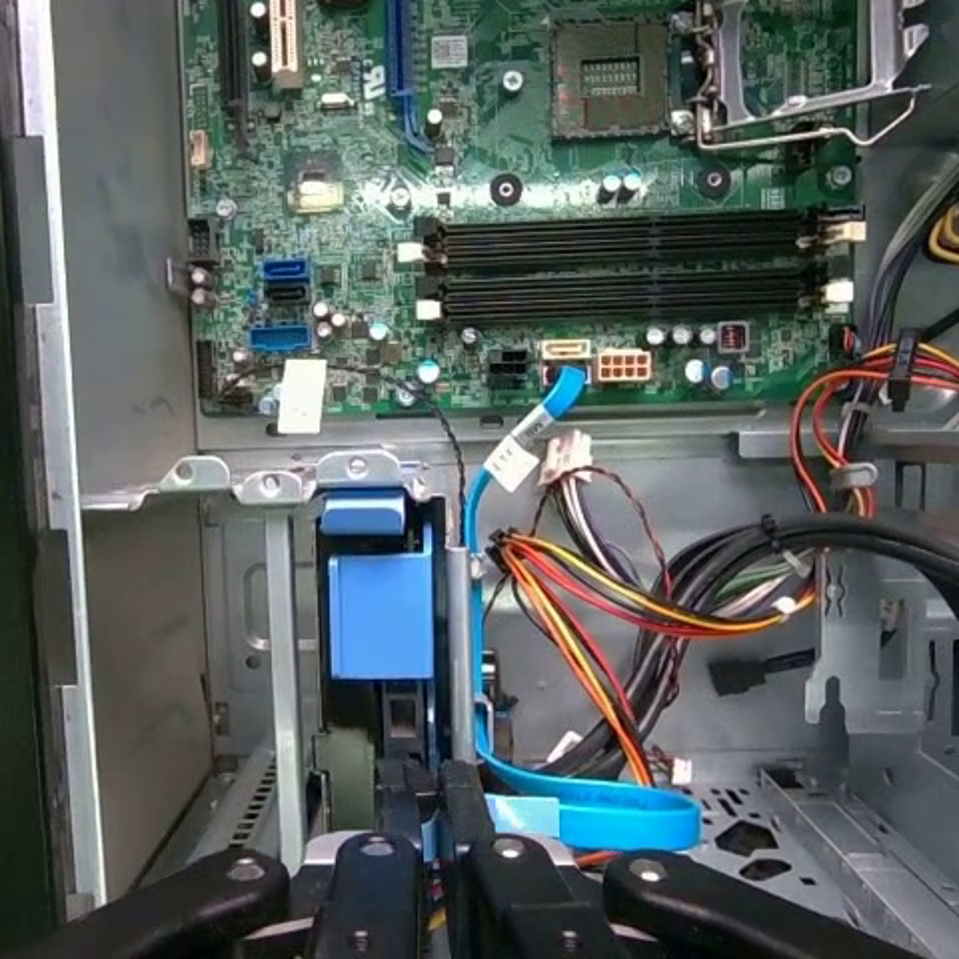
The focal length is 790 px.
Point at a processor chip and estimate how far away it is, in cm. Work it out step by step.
Position in the image: (612, 60)
Opposite edges: (554, 79), (666, 79)
Size in pixels = 666 - 554 = 112 px
True size: about 4.0 cm
Distance = focal length * true size / size in pixels = 790 * 4.0 / 112 = 28.2 cm
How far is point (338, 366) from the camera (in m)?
0.297
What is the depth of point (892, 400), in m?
0.251
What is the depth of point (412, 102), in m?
0.290
